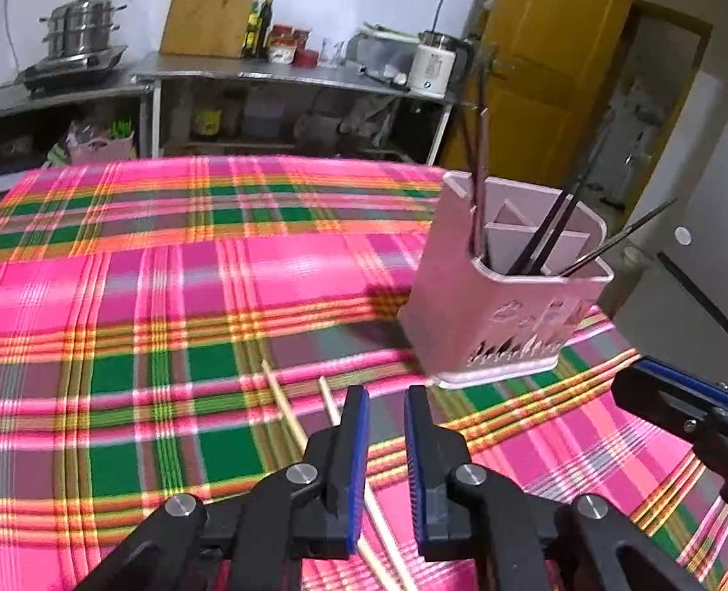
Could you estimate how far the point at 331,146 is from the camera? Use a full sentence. The point at 331,146 lies at roughly 150.6 centimeters from the camera.
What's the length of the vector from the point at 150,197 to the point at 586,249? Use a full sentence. Between the point at 150,197 and the point at 586,249, the distance is 48.7 centimeters.
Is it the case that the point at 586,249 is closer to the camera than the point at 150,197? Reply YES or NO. YES
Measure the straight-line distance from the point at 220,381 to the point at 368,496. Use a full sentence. As the crow flies, the point at 220,381 to the point at 368,496 is 13.0 centimeters.
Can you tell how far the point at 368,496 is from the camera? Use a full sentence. The point at 368,496 is at a depth of 22.5 centimeters.
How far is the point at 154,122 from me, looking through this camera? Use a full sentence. Measured from the camera, the point at 154,122 is 99.3 centimeters away.
